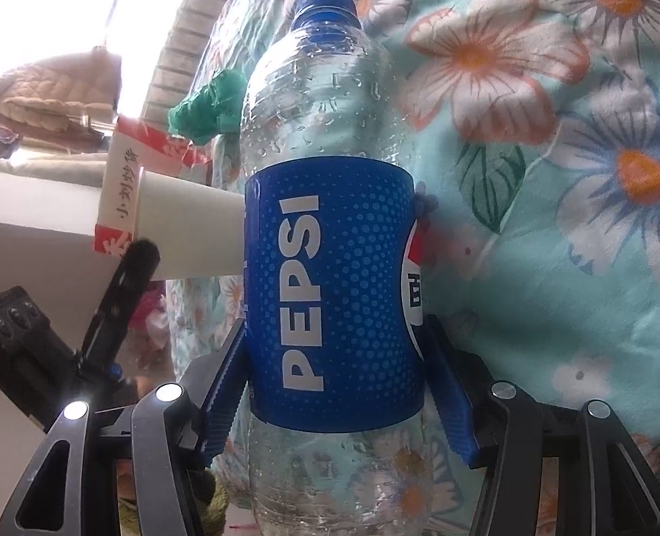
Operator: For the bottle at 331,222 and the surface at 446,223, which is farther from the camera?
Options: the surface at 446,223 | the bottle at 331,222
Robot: the surface at 446,223
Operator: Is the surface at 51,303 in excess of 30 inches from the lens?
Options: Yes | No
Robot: Yes
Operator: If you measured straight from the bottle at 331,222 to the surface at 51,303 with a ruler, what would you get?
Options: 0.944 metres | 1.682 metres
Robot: 1.682 metres
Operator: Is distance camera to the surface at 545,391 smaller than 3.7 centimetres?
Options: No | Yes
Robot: No
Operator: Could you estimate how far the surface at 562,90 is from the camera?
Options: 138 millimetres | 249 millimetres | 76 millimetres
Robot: 76 millimetres
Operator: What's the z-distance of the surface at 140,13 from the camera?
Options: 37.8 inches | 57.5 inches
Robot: 57.5 inches
